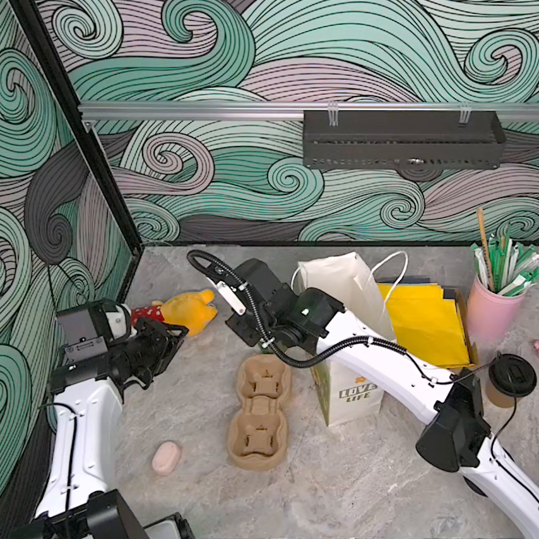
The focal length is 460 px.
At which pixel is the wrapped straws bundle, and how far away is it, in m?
(507, 267), 0.963 m
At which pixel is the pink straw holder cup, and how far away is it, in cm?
(491, 316), 101.6 cm
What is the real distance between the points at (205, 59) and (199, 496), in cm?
82.8
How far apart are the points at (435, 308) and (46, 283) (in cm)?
81.3
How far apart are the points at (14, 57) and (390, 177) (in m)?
0.79
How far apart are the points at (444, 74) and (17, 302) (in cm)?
92.1
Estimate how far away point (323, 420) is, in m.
0.91
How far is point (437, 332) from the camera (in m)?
1.02
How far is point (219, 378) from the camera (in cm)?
98.0
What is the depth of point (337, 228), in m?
1.24
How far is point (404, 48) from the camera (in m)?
0.89
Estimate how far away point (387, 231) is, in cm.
124.6
